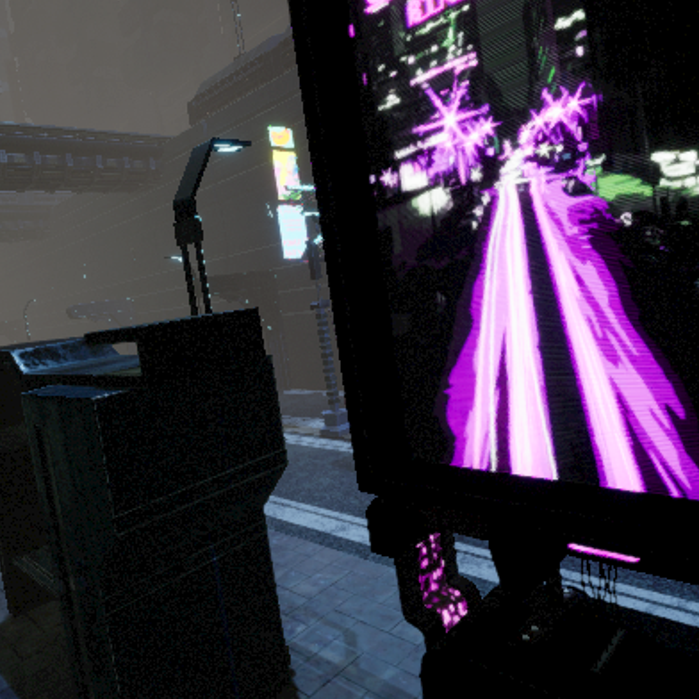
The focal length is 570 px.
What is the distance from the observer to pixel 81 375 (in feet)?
15.5

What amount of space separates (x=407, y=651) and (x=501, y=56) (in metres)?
5.93

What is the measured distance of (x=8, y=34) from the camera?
5931cm

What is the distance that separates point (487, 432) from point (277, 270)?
812 inches

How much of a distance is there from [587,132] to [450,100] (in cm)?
59

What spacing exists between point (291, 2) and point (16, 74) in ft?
245

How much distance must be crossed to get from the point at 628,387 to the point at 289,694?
513 cm

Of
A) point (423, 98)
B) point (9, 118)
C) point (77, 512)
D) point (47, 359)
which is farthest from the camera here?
point (9, 118)

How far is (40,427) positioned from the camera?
488 cm

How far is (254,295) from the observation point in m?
21.8

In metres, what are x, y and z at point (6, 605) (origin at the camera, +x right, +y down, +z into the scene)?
(-5.10, 3.79, 8.07)

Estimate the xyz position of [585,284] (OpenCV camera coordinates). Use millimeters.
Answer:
(859, -244, 2213)

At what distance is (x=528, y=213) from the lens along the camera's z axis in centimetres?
230

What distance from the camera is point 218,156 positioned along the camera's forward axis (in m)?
23.8

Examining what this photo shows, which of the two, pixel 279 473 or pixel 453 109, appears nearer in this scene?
pixel 453 109

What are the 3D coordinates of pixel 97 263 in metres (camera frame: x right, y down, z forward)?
(-15.54, -5.31, 33.32)

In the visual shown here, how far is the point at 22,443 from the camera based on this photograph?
7.85m

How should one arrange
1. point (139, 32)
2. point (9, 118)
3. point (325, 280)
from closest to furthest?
1. point (325, 280)
2. point (139, 32)
3. point (9, 118)

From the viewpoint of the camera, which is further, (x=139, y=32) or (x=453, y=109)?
(x=139, y=32)

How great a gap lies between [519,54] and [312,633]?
6.42 metres

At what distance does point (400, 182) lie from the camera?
8.67 feet

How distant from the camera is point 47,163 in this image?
22342 mm

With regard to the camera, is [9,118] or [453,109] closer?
[453,109]
